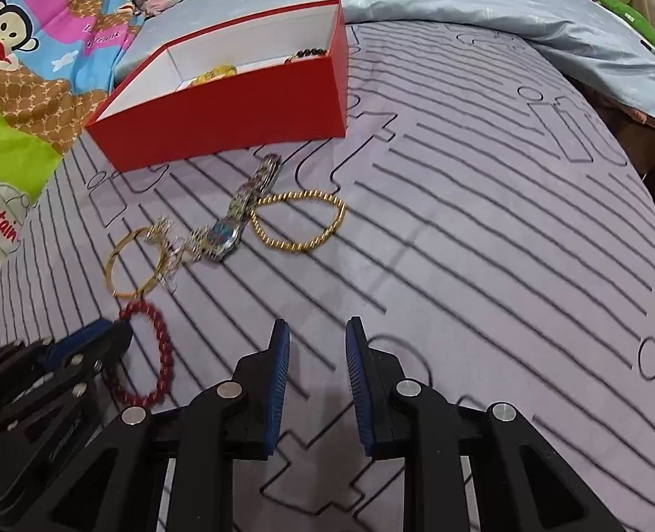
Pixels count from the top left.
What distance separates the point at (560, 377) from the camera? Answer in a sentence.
Looking through the camera, the point at (560, 377) is about 11.6cm away.
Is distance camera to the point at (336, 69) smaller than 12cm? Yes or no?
No.
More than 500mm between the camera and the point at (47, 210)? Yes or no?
No.
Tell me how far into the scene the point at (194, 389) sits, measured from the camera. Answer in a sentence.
In this image, the depth of the point at (194, 389) is roughly 14.7cm.
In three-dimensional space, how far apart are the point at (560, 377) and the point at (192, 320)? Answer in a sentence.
The 3D distance between the point at (560, 377) and the point at (192, 320) comes to 19.9cm.
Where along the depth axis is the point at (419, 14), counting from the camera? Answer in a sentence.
The z-distance from the camera to the point at (419, 14) is 31.8cm.
